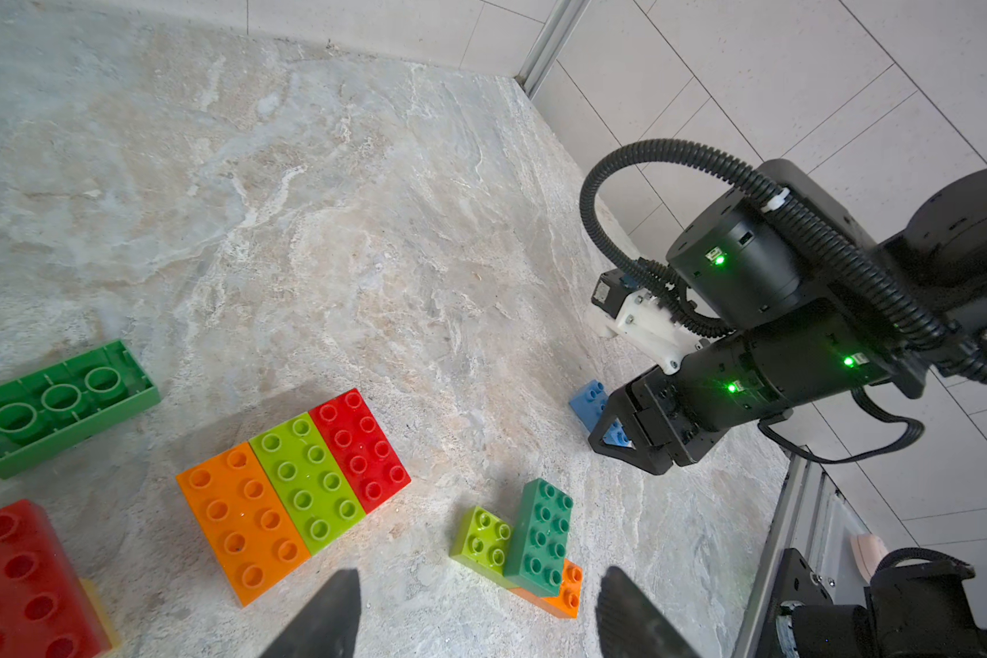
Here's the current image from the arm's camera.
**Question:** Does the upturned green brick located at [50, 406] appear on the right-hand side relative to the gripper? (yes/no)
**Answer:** no

